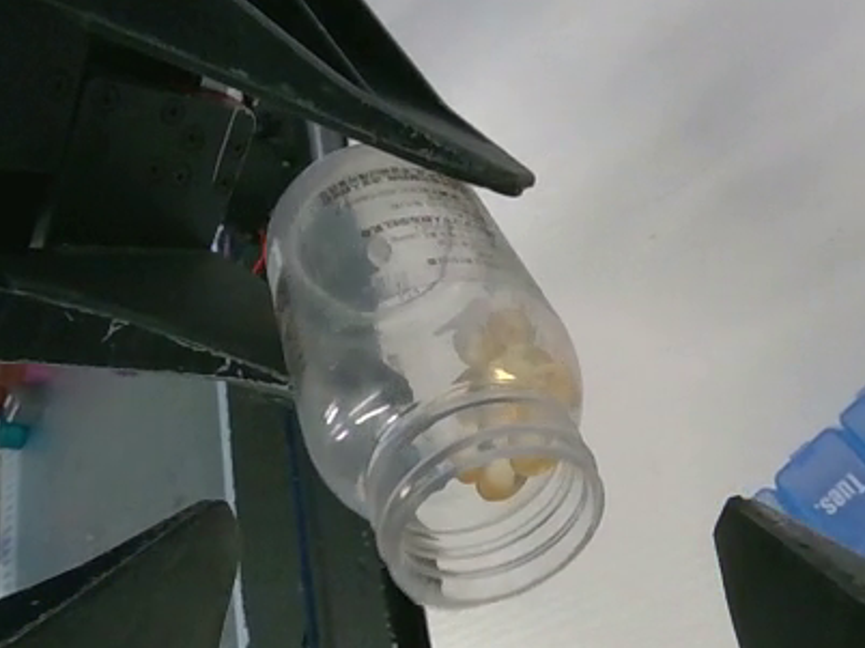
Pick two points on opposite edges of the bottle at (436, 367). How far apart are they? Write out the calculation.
True size ≈ 4.9 cm
Edge pixels: (310, 452), (543, 296)
Size in the image = √((543 − 310)² + (452 − 296)²) = 280 px
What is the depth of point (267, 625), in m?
0.476
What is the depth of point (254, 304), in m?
0.205
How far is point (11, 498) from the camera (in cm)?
78.1
